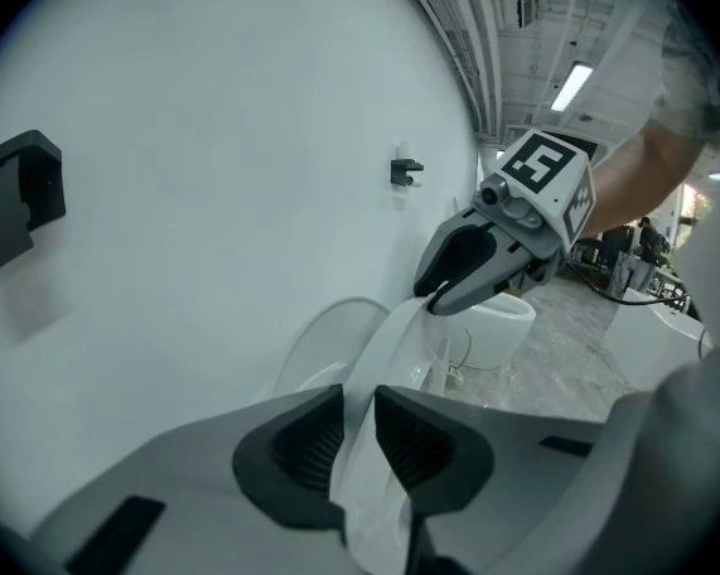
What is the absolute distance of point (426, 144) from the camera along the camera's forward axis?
3.586ft

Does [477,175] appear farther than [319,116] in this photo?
Yes

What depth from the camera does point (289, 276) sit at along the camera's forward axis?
517mm

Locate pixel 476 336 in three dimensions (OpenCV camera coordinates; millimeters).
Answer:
(693, 288, 1020)

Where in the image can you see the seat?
(383, 357)

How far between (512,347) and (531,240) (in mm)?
1203

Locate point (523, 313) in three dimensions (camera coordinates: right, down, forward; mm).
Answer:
(997, 153, 948)

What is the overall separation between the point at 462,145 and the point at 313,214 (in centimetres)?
276.9

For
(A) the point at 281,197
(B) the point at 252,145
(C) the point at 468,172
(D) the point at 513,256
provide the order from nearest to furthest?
(D) the point at 513,256, (B) the point at 252,145, (A) the point at 281,197, (C) the point at 468,172

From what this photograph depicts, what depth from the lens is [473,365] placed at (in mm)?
1099

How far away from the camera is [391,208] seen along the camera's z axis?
2.896 ft

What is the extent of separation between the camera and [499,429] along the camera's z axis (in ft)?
0.147

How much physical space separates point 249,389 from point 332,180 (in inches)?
26.90

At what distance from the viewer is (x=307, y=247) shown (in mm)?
544

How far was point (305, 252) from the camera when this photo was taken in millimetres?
543

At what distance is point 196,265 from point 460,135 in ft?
9.921

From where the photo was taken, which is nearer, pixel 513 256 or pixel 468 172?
pixel 513 256

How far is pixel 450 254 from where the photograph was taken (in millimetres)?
211
